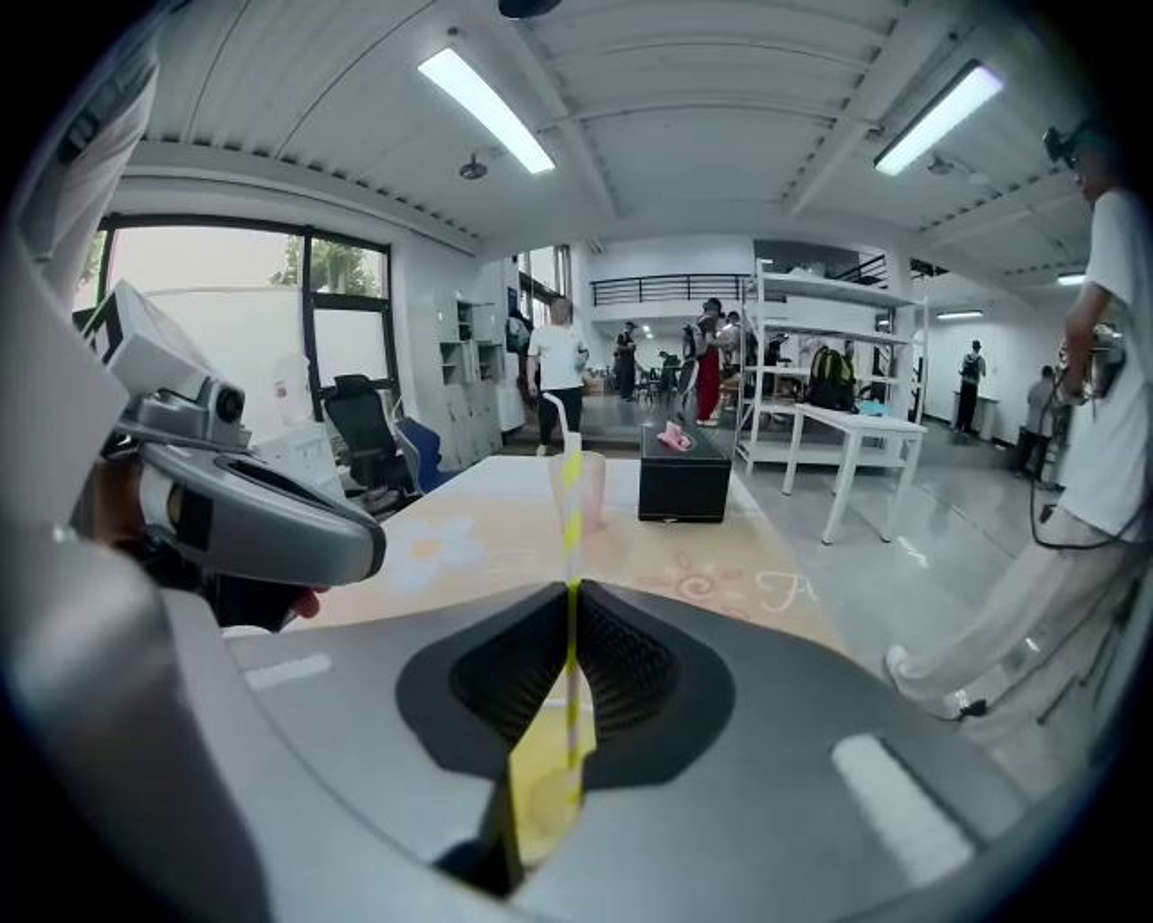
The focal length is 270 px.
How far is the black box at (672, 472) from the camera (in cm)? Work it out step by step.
Physical span: about 12.0 cm
Edge pixels: (641, 471), (728, 474)
Apparent span = sqrt((728 - 641)^2 + (474 - 471)^2) = 87 px
Distance = focal length * physical span / apparent span = 270 * 12.0 / 87 = 37.2 cm
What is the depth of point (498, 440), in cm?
347.2
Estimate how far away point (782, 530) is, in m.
1.493
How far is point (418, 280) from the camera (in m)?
2.436
